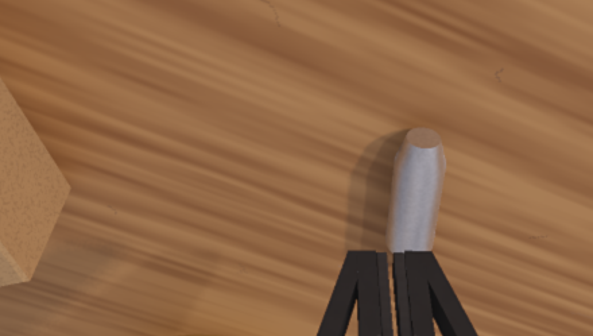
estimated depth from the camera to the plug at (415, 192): 17.4 centimeters
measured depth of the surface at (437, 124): 17.6 centimeters
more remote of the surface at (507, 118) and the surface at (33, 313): the surface at (33, 313)
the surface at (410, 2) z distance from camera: 15.6 centimeters
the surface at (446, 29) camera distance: 16.0 centimeters
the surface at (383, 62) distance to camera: 16.6 centimeters
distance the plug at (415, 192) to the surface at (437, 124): 1.6 centimeters
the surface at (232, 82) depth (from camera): 17.2 centimeters
